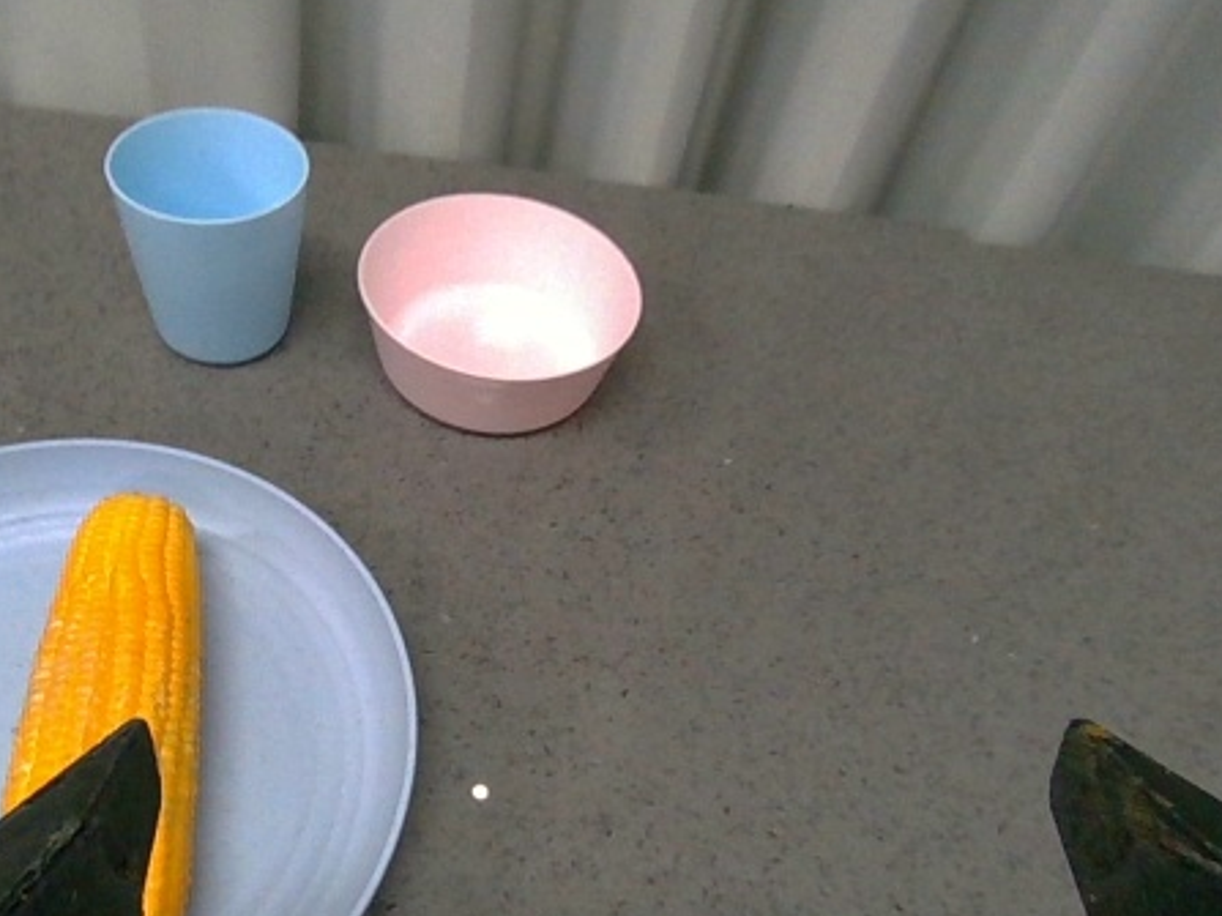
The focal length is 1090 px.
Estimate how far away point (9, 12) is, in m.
0.545
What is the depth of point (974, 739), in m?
0.388
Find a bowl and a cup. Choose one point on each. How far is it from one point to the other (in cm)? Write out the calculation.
Bowl: at (501, 302), depth ≈ 50.8 cm
Cup: at (209, 179), depth ≈ 45.6 cm
Offset across the image ≈ 13.0 cm
Depth offset = 50.8 − 45.6 = 5.2 cm
Straight-line distance = √(offset across the image² + depth offset²) = √(13.0² + 5.2²) = 14.0 cm
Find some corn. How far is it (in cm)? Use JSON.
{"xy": [118, 657], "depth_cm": 31.4}
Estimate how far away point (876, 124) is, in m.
0.583
